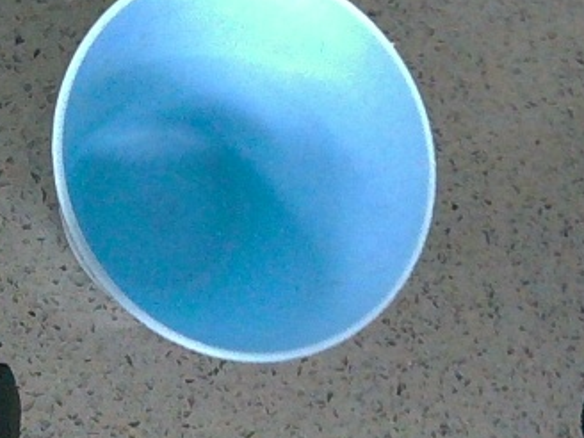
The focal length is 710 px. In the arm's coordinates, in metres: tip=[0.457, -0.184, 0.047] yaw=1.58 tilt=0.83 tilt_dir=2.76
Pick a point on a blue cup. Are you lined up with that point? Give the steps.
Blue cup: at (243, 150)
Going straight down, the gripper lands at: (106, 397)
Error right in the image ≈ 0.030 m
Error up in the image ≈ 0.071 m
Image right, in the arm's axes = (cos(yaw), sin(yaw)) = (cos(1.58), sin(1.58)) = (-0.009, 1.000)
Image up, in the arm's axes = (-sin(yaw), cos(yaw)) = (-1.000, -0.009)
Move = error right · image right + error up · image up = 0.030 · (-0.009, 1.000) + 0.071 · (-1.000, -0.009) = (-0.071, 0.029) m
Goal = tip + move = (0.457, -0.184) + (-0.071, 0.029) = (0.386, -0.155) m
Length of the move = √((-0.071)² + 0.029²) = 0.077 m
Lined up (within 0.02 m)? 0.077 ≥ 0.02, so no
